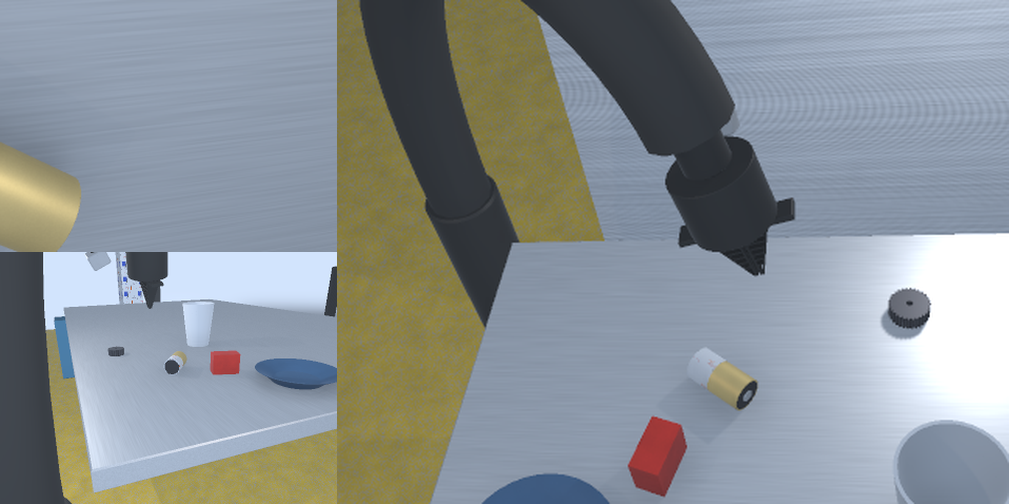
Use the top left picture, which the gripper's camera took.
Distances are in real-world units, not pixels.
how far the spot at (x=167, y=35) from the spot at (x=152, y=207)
~3 inches

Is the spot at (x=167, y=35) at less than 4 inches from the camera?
no

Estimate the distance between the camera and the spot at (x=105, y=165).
~10 inches

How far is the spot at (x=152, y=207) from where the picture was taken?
~10 inches

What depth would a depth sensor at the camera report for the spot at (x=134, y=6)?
~9 inches

